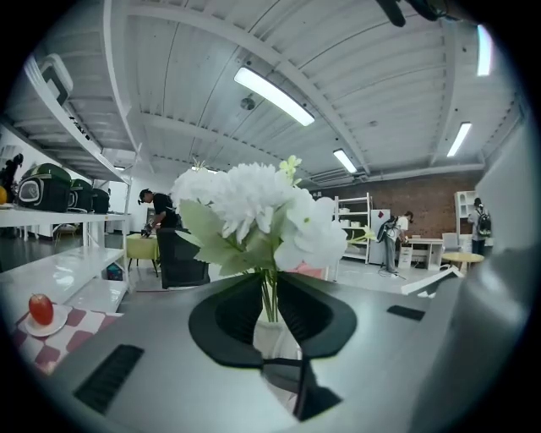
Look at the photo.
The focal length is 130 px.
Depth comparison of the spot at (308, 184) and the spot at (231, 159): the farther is the spot at (308, 184).
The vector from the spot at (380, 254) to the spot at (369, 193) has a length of 1.9 m.
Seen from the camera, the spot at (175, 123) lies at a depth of 1.8 m.
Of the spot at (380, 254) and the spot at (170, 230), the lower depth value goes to the spot at (170, 230).
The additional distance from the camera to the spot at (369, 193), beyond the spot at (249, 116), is 1.5 m.
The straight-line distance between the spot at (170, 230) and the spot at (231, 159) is 3.1 m.
